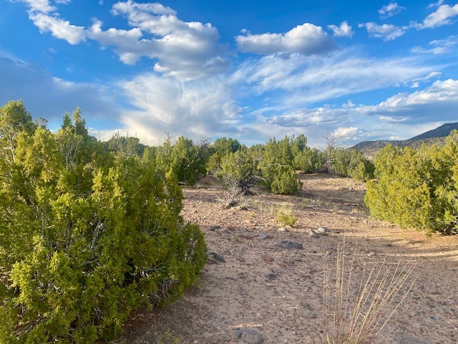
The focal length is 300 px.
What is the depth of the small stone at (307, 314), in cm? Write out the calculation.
Edge pixels: (299, 312), (316, 315)
True size ≈ 27.8 cm
Size in pixels = √((316 − 299)² + (315 − 312)²) = 17 px
Depth = focal length × true size ÷ size in pixels = 300 × 27.8 ÷ 17 = 490.6 cm
